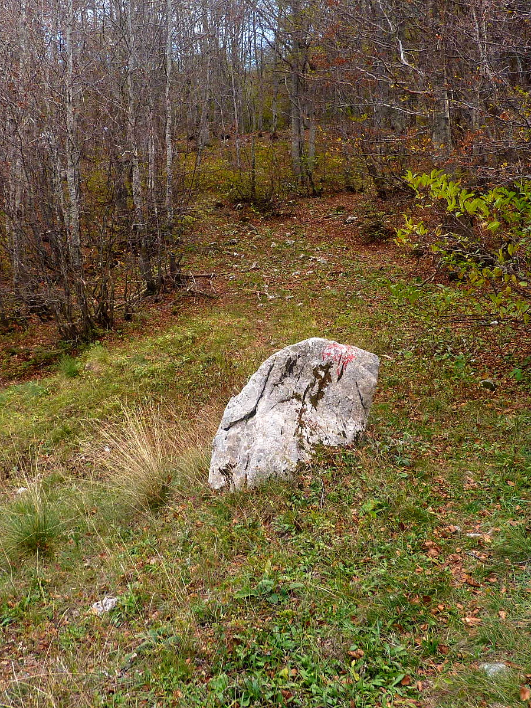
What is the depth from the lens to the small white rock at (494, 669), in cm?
240.0
